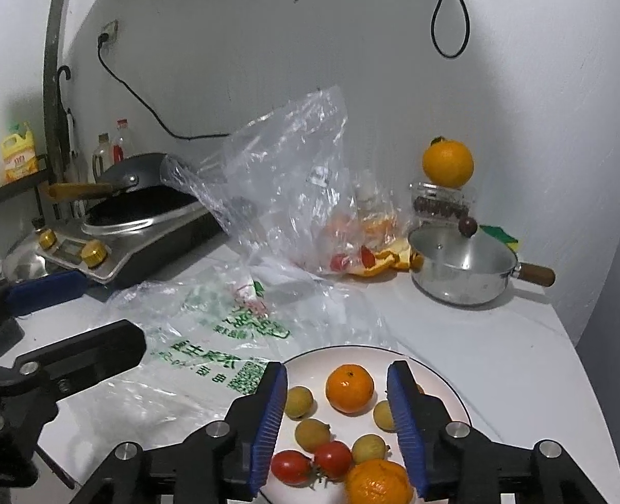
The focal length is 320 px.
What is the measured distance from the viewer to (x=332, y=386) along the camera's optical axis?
239 mm

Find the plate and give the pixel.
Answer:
(449, 403)

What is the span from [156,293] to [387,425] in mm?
316

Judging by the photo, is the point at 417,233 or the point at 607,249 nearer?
the point at 417,233

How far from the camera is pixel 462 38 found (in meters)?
0.503

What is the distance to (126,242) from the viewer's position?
0.422 metres

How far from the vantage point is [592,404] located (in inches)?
8.23

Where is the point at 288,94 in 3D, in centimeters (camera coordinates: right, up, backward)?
(-5.5, 36.6, -67.2)

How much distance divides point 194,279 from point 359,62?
1.796 ft

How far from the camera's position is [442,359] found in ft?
1.006

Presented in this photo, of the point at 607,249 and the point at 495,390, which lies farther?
the point at 607,249

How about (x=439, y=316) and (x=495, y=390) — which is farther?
(x=439, y=316)

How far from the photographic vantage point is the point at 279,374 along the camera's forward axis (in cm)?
10.6

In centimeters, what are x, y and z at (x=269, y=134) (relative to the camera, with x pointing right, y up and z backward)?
(-5.7, 16.4, -41.8)

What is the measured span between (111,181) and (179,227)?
0.246 meters

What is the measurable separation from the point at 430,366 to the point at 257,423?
0.274 m

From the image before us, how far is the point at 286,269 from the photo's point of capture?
1.265 ft

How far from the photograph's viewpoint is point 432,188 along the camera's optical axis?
55.5 cm
